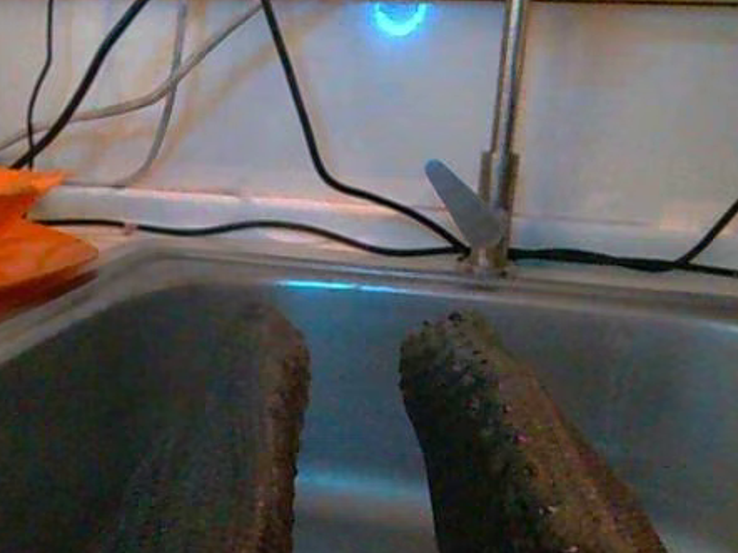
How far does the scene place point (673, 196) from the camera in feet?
1.719

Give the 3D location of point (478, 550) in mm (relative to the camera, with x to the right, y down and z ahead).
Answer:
(12, 29, 73)

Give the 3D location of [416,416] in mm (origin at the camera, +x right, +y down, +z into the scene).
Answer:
(7, 20, 98)

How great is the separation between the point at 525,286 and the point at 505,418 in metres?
0.412

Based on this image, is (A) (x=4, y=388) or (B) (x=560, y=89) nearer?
(A) (x=4, y=388)

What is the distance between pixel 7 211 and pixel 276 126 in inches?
8.75

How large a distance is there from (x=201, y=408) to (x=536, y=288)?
42.3 cm

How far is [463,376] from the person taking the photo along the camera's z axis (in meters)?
0.085

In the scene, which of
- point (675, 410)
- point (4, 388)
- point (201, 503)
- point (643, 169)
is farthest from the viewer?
point (643, 169)

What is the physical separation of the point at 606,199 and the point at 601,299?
10.7cm

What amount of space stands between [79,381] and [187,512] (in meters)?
0.337

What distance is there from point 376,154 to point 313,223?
7.4 centimetres

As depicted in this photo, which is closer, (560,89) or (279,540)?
(279,540)

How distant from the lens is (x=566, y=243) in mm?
535

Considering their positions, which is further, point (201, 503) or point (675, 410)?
point (675, 410)

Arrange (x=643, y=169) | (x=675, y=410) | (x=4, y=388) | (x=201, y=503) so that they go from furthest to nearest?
(x=643, y=169), (x=675, y=410), (x=4, y=388), (x=201, y=503)

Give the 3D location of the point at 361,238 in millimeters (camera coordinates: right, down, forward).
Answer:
(-7, -31, 536)

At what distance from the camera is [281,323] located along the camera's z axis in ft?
0.323

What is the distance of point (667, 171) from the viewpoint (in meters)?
0.519

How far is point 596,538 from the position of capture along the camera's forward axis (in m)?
0.062

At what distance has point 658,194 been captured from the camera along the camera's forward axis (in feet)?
1.724

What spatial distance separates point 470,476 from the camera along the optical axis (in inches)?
3.03

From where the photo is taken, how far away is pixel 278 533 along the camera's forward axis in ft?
0.207
